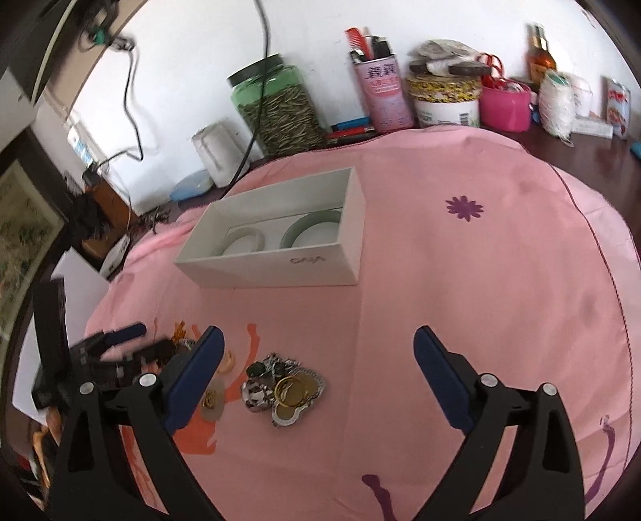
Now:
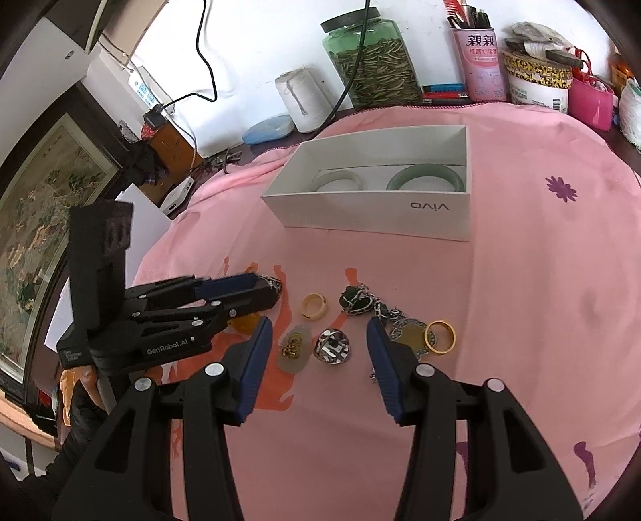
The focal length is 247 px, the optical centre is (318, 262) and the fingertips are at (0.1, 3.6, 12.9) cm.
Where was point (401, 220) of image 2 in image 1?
[290, 274]
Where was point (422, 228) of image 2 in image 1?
[311, 278]
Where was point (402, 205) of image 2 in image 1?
[285, 261]
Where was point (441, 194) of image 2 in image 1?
[315, 248]
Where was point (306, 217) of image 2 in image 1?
[214, 279]
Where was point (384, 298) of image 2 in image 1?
[279, 350]
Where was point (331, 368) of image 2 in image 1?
[244, 416]
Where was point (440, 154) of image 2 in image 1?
[334, 198]
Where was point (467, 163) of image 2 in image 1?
[343, 209]
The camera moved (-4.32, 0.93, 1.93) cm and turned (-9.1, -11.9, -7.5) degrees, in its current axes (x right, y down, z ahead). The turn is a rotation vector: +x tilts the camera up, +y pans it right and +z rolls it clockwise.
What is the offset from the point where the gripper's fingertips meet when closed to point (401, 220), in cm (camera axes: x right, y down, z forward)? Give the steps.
In image 1: (290, 274)
Lens distortion: too large to triangulate
Depth by eye: about 17.2 cm
Right of the camera: about 6.1 cm
Down from the camera: about -3.1 cm
From the fingertips = (right, down, depth) - fingertips = (6.1, -3.1, 17.2) - (0.1, 3.6, 12.9) = (6.0, -6.7, 4.3) cm
Between the fingers? no
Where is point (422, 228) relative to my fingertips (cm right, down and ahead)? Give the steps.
In image 1: (311, 278)
Lens distortion: too large to triangulate
Depth by eye: about 16.8 cm
Right of the camera: about 7.6 cm
Down from the camera: about -2.5 cm
From the fingertips = (right, down, depth) - fingertips = (7.6, -2.5, 16.8) - (0.1, 3.6, 12.9) = (7.5, -6.1, 3.9) cm
Between the fingers? no
